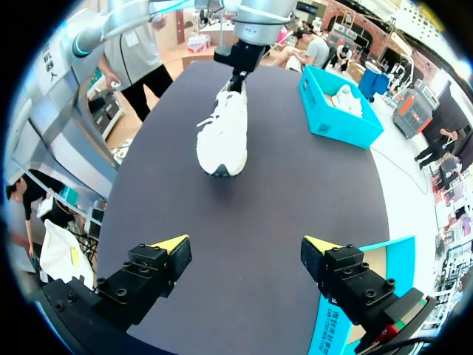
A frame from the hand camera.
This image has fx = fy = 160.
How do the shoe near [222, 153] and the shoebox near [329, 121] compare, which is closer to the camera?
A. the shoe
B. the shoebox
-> A
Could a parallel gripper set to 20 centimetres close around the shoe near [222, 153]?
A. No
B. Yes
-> B
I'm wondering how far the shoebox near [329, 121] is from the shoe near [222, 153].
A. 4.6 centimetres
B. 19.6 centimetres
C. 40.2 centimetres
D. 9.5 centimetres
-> C
